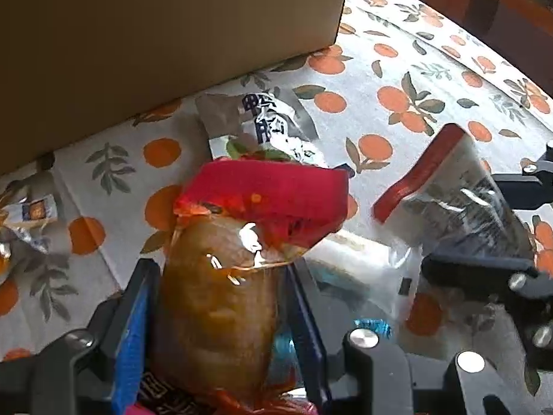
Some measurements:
Q: What would you say the width of the brown snack located at (214,316) is? Answer in centimetres.
A: 3.3 cm
Q: Which one is farther, camera-wise: the brown snack located at (214,316) or the cardboard box located at (54,13)?
A: The cardboard box
